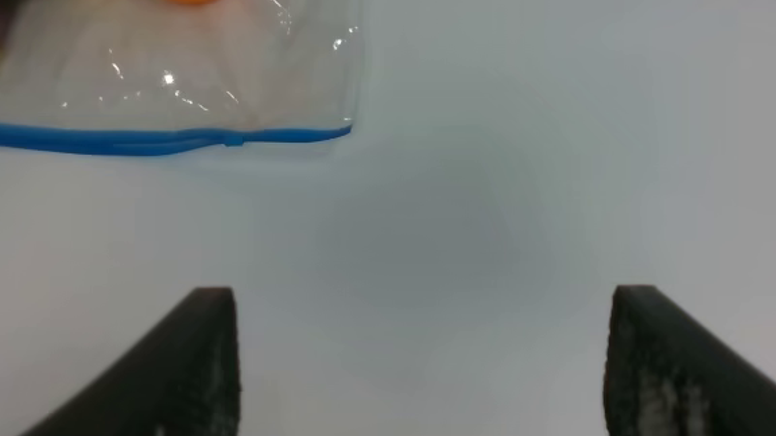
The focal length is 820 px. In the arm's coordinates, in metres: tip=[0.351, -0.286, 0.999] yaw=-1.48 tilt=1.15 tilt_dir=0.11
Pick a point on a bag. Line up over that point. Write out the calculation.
Bag: at (191, 59)
Going straight down, the gripper lands: below the image
Error right in the image: about -0.127 m
Error up in the image: about 0.331 m
Image right, in the arm's axes = (cos(yaw), sin(yaw)) = (cos(-1.48), sin(-1.48)) = (0.091, -0.996)
Image up, in the arm's axes = (-sin(yaw), cos(yaw)) = (0.996, 0.091)
Move = error right * image right + error up * image up = -0.127 * (0.091, -0.996) + 0.331 * (0.996, 0.091) = (0.318, 0.157) m
Goal = tip + move = (0.351, -0.286) + (0.318, 0.157) = (0.669, -0.129) m
Distance to move = sqrt(0.318^2 + 0.157^2) = 0.355 m
Lined up to begin with (within 0.02 m)? 0.355 >= 0.02, so no
